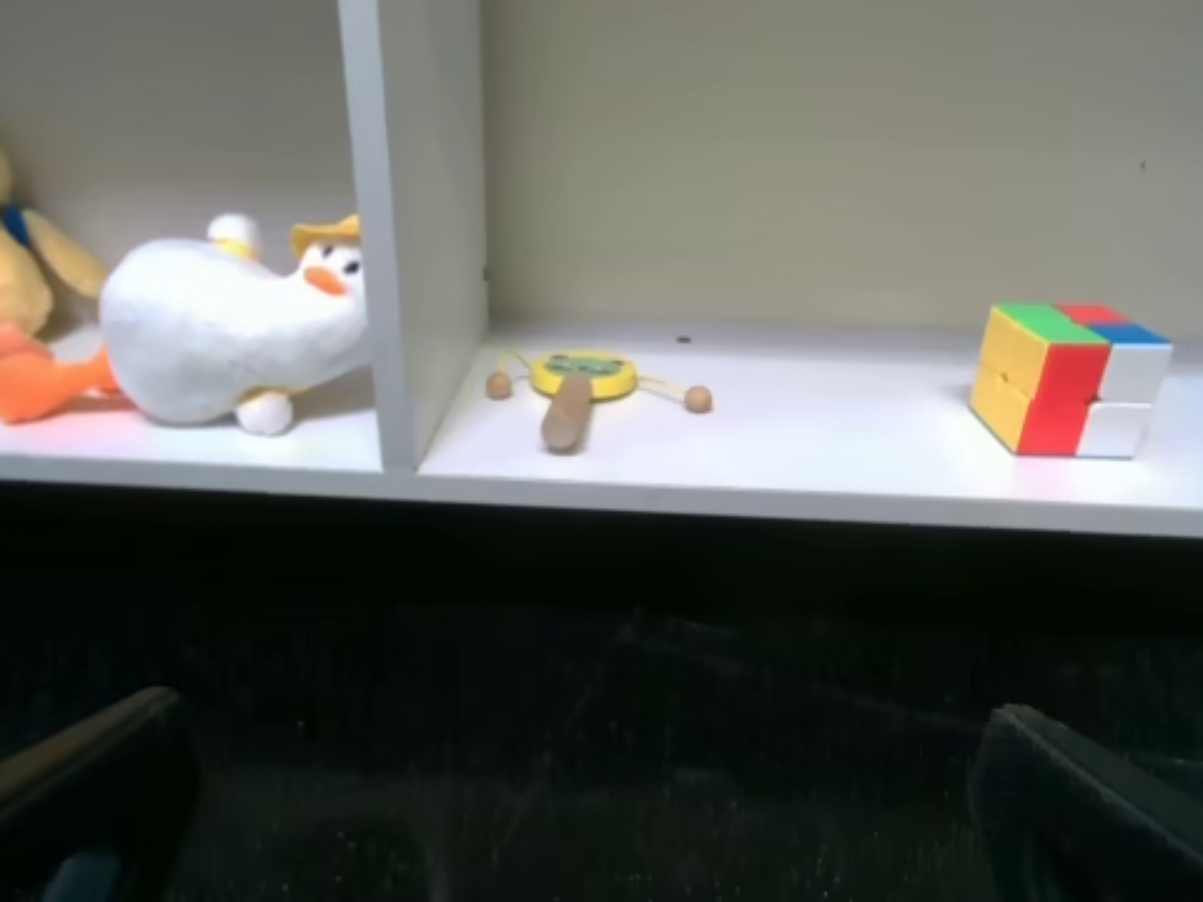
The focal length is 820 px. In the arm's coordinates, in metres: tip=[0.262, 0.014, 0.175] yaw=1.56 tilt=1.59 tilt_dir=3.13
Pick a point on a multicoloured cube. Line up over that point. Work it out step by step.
Multicoloured cube: pixel (1071, 362)
Spot straight below the gripper: below the picture
Gap right in the picture ≈ 0.185 m
Gap up in the picture ≈ 0.227 m
Picture right, in the arm's axes = (cos(yaw), sin(yaw)) = (cos(1.56), sin(1.56)) = (0.011, 1.000)
Picture up, in the arm's axes = (-sin(yaw), cos(yaw)) = (-1.000, 0.011)
Move = gap right · picture right + gap up · picture up = 0.185 · (0.011, 1.000) + 0.227 · (-1.000, 0.011) = (-0.225, 0.187) m
New position = tip + move = (0.262, 0.014) + (-0.225, 0.187) = (0.037, 0.201) m
Length of the move = √((-0.225)² + 0.187²) = 0.293 m
Already lined up (within 0.02 m)? 0.293 ≥ 0.02, so no
